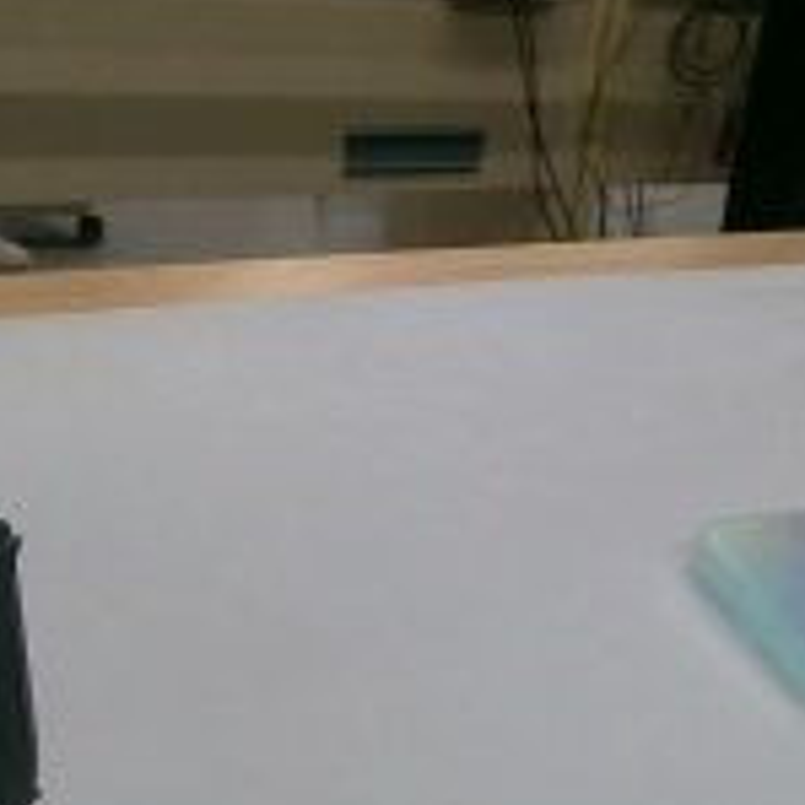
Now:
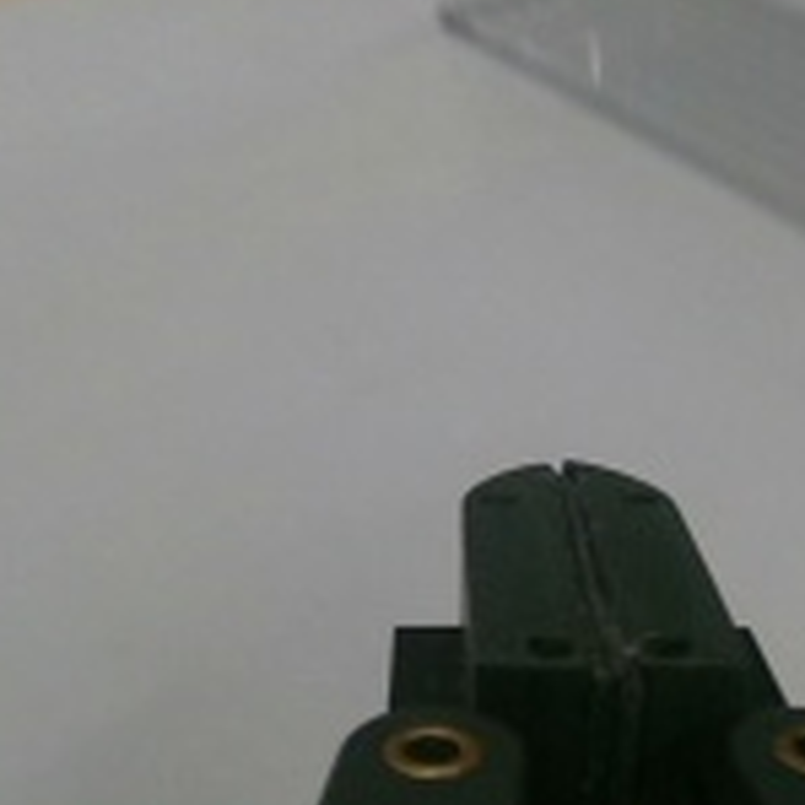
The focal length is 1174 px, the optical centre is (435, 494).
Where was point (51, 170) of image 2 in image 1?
[618, 390]
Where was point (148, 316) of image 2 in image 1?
[716, 485]
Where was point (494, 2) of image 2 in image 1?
out of view
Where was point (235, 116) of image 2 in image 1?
[731, 380]
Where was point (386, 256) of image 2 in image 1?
out of view
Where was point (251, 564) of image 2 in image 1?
out of view
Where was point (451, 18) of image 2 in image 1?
out of view
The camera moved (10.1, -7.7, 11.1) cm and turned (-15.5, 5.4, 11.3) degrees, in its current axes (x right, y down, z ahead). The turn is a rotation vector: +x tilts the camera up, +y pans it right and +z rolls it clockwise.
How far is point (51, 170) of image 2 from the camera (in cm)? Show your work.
In image 1: (618, 390)
Lens distortion: small
Without the rotation = (618, 390) rotated by (15.5, -5.4, -11.3) degrees = (457, 32)
Disparity in x = 457 - 51 = 406 px
Pixels from centre = 457 - 435 = 22 px
Depth = (focal length * move right - pixels from centre * move ahead) / disparity = (1174 * 10.1 - 22 * 11.1) / 406 = (11857.4 - 244.2) / 406 = 11613.2 / 406 = 28.6 cm
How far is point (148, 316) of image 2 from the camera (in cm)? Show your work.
In image 1: (716, 485)
Lens distortion: small
Without the rotation = (716, 485) rotated by (15.5, -5.4, -11.3) degrees = (572, 117)
Disparity in x = 572 - 148 = 424 px
Pixels from centre = 572 - 435 = 137 px
Depth = (focal length * move right - pixels from centre * move ahead) / disparity = (1174 * 10.1 - 137 * 11.1) / 424 = (11857.4 - 1520.7) / 424 = 10336.7 / 424 = 24.4 cm
